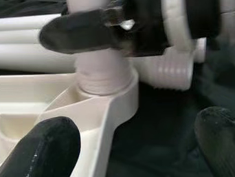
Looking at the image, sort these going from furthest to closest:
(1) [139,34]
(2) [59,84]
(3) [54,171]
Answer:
(2) [59,84], (1) [139,34], (3) [54,171]

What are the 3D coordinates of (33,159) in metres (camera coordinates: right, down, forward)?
(-0.021, 0.018, 0.070)

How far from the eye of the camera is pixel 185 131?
235mm

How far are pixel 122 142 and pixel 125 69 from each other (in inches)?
2.41

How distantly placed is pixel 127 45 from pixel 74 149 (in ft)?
0.38

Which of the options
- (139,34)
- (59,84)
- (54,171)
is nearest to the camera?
(54,171)

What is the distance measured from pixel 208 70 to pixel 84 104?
156 mm

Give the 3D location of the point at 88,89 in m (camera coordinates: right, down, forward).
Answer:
(-0.024, 0.001, 0.238)

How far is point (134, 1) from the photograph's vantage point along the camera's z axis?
0.582 feet

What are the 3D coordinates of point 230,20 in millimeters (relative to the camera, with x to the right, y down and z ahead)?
(67, -41, 165)

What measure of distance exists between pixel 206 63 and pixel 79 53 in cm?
16.0

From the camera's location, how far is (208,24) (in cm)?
17.0

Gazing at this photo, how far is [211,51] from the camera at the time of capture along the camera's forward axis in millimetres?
338

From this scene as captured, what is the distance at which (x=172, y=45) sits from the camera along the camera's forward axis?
0.622 ft

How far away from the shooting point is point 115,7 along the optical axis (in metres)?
0.18

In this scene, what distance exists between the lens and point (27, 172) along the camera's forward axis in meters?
0.07

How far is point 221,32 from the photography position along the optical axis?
6.93 inches

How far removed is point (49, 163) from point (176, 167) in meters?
0.15

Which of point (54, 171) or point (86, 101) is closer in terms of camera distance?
point (54, 171)

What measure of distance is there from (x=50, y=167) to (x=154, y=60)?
212mm

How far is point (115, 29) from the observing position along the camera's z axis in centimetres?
18.8

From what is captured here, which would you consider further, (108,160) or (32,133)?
(108,160)

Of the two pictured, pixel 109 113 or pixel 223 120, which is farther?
pixel 109 113
